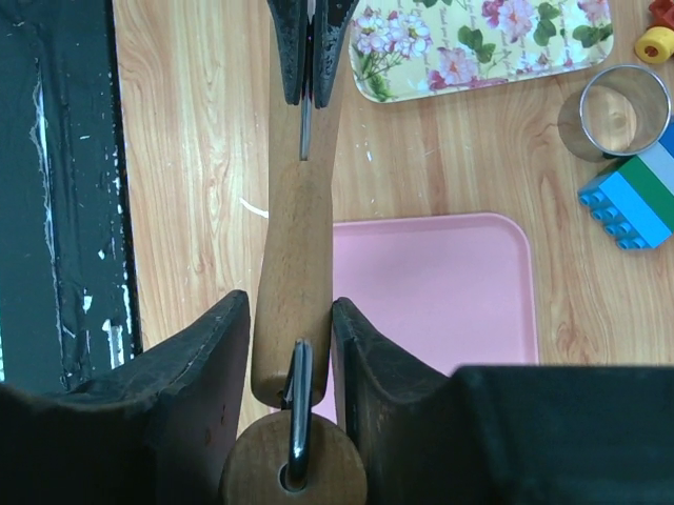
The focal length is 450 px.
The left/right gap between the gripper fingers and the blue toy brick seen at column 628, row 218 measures 25.4 centimetres right.
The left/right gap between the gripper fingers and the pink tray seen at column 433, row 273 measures 11.3 centimetres right.
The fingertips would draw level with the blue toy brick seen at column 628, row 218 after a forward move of 15.9 centimetres.
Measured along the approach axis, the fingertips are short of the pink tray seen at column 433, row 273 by 14.7 centimetres.
